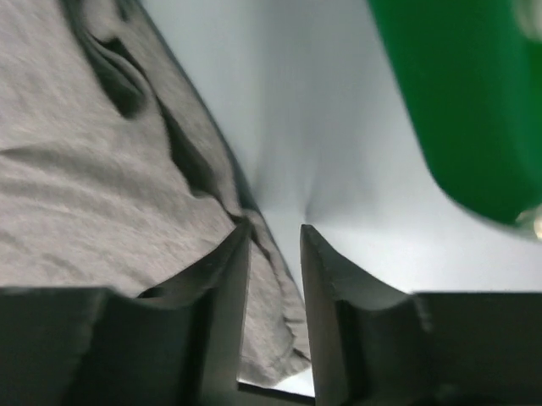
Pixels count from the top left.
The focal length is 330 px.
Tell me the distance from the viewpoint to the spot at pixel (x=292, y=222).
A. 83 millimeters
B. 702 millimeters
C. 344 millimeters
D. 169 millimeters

D

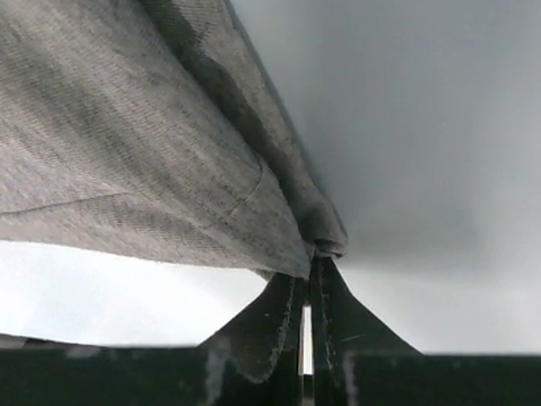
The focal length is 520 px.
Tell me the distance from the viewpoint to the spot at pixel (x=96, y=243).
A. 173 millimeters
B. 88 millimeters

A

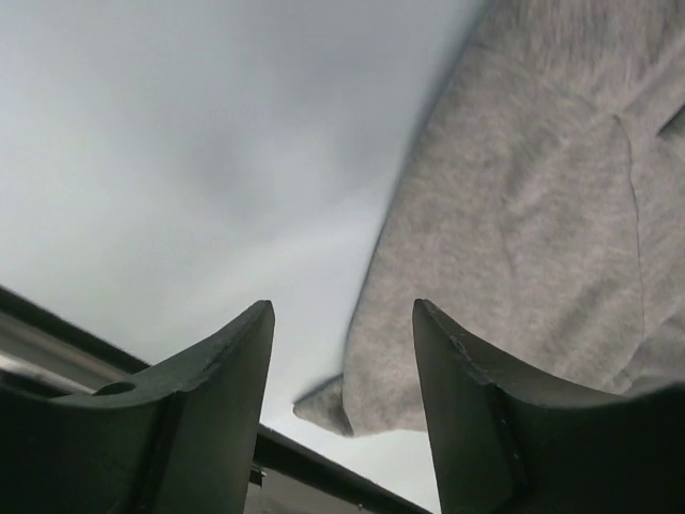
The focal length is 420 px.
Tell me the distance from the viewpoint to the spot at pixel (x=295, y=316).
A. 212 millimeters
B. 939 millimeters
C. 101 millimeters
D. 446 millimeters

A

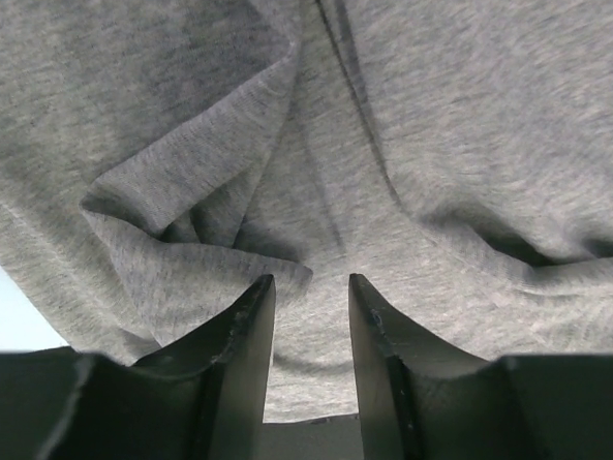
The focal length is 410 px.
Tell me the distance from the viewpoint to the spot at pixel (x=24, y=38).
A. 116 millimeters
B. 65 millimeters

A

